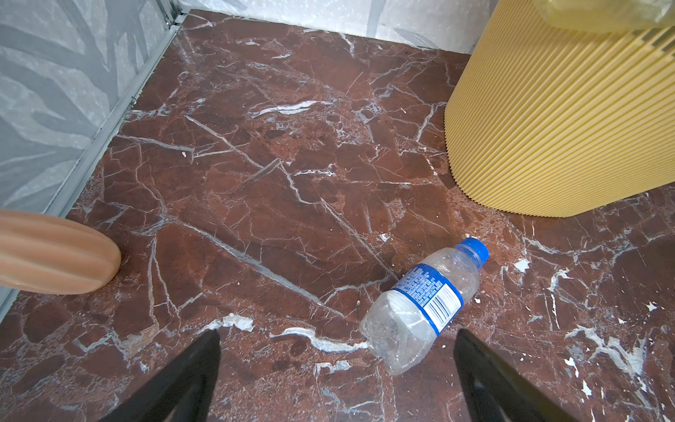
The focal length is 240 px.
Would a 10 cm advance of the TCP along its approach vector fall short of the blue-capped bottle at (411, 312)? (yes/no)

no

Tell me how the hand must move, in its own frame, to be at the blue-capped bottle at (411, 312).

right by 6.8 cm; down by 8.0 cm; forward by 8.5 cm

